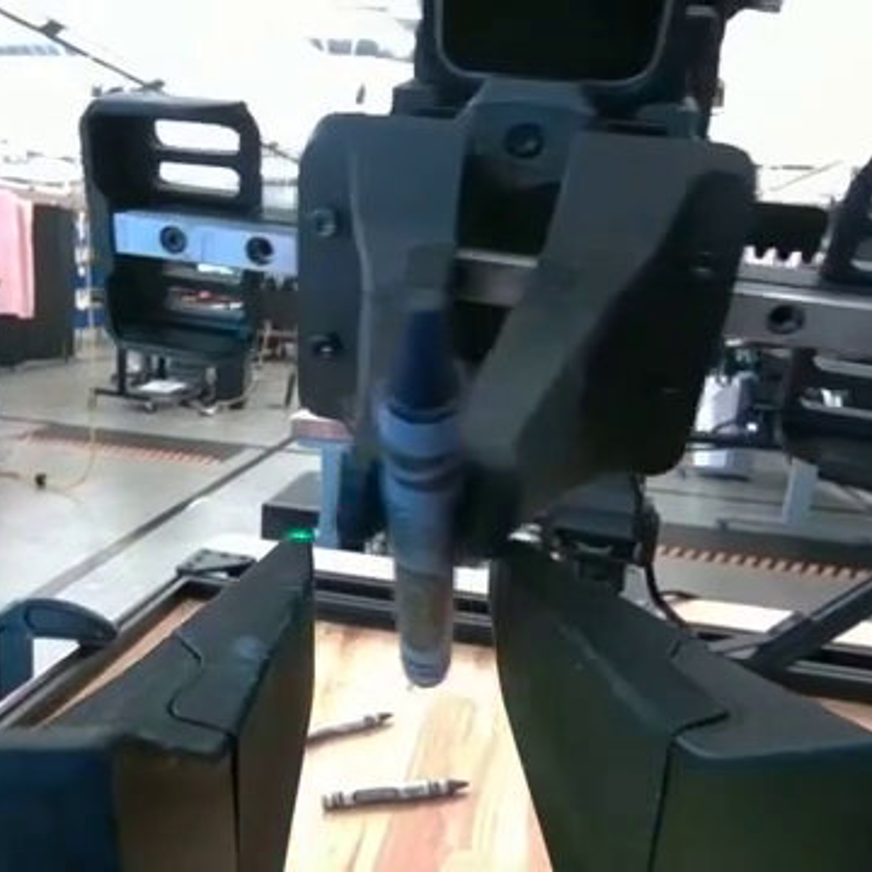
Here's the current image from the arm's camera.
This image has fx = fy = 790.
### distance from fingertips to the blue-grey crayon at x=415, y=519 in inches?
The Euclidean distance from the gripper fingertips to the blue-grey crayon at x=415, y=519 is 0.9 inches.

